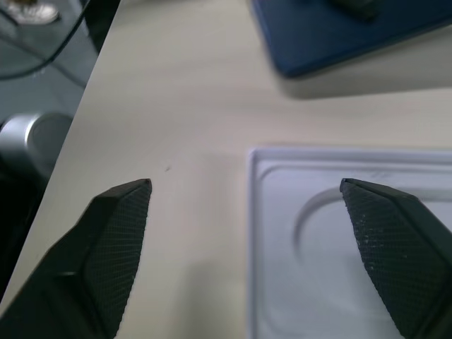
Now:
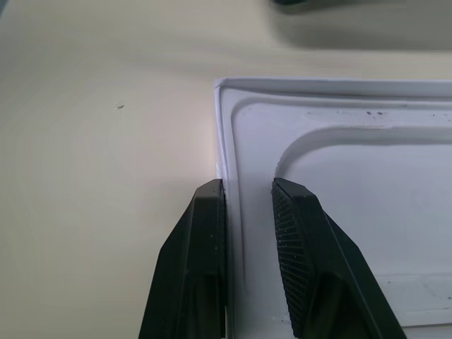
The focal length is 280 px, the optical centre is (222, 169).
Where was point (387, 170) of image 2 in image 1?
hidden
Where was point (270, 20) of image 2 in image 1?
[283, 87]
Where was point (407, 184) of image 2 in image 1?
hidden
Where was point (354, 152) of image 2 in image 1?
hidden
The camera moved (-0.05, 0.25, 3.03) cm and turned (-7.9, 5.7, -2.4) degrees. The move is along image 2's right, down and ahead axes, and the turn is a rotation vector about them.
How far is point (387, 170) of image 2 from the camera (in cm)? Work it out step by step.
Same point in image 1: hidden, so can't triangulate
Estimated depth ~ 11.1 cm
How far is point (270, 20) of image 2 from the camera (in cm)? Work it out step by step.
Same point in image 1: (283, 87)
Lens distortion: small
Without the rotation = (283, 87) rotated by (7.9, -5.7, 2.4) degrees = (261, 47)
Parallax in y = 47 - 20 = 27 px
Pixels from centre = 47 - 169 = -122 px
Depth = (focal length * move down - pixels from centre * move ahead) / parallax = (280 * 0.25 - (-122) * 3.03) / 27 = (70 - (-369.66)) / 27 = 439.66 / 27 = 16.3 cm
